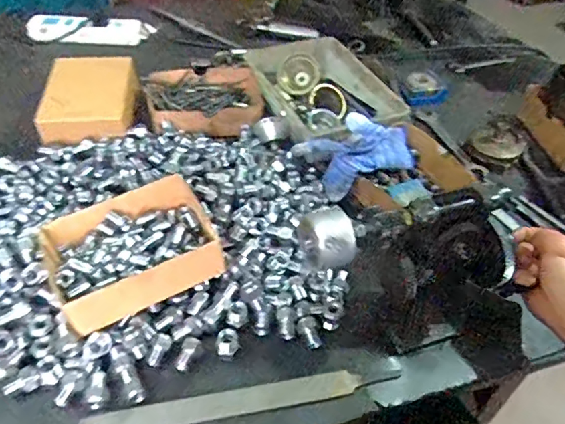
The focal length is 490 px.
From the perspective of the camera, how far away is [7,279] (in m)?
0.50

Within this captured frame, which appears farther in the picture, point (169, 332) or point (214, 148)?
point (214, 148)

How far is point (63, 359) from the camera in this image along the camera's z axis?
1.497ft

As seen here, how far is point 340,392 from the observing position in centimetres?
47.2

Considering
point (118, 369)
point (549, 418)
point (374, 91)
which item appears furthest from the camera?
point (549, 418)

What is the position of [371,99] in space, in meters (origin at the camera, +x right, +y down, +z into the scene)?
(0.141, -0.178, 0.782)

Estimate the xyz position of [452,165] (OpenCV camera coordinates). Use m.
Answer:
(0.247, -0.068, 0.718)

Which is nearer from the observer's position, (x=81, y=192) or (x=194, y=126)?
(x=81, y=192)

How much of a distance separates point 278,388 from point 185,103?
46.8cm

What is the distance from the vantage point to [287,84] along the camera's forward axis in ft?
2.76

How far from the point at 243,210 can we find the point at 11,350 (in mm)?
276

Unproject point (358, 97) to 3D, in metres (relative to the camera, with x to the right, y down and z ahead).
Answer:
(0.126, -0.190, 0.819)

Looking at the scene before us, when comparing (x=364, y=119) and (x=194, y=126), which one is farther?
(x=194, y=126)

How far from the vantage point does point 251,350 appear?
1.635 feet

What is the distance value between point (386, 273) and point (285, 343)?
130mm

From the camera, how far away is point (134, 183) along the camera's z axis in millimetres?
622

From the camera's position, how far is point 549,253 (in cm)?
50.3

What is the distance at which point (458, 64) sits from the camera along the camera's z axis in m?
1.02

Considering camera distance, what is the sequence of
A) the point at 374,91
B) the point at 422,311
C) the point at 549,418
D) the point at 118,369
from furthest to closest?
the point at 549,418, the point at 374,91, the point at 422,311, the point at 118,369

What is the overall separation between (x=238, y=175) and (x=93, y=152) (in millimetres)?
206

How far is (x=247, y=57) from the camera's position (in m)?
0.81

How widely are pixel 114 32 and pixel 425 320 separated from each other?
0.80 m

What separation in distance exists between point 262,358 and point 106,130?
0.40 meters
